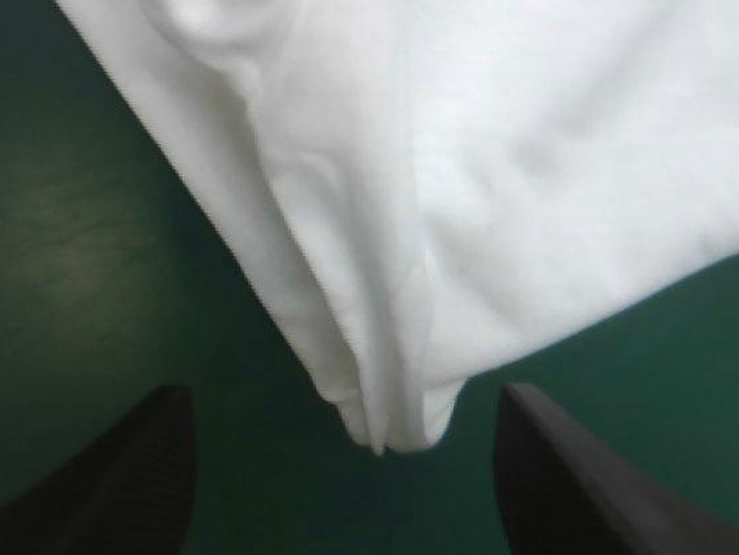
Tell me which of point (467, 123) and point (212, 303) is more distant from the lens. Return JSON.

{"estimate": "point (212, 303)"}

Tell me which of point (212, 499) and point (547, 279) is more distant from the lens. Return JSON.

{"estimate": "point (212, 499)"}

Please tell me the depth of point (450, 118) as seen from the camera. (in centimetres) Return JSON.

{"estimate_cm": 13.2}

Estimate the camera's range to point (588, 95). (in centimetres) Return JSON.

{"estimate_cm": 13.9}

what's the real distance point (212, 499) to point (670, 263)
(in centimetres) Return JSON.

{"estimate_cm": 12.4}

